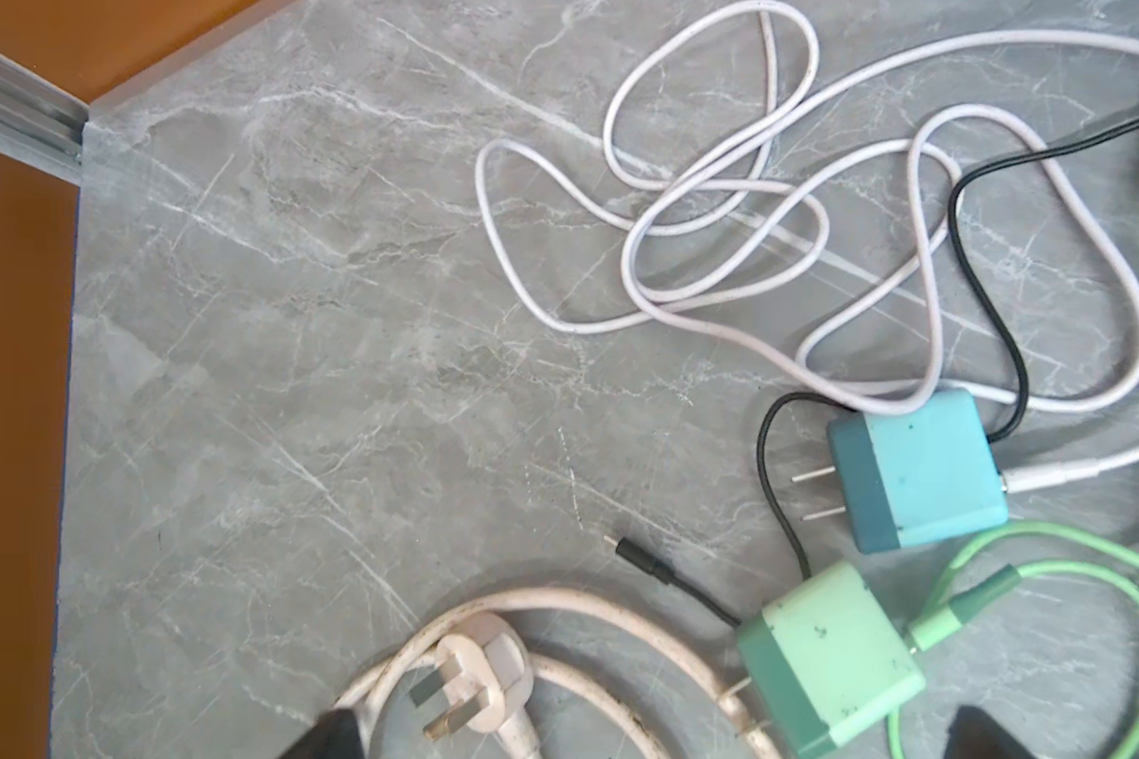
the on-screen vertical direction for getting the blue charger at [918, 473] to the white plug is down
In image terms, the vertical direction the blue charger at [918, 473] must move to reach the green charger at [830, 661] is down.
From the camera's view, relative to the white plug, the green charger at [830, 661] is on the right.
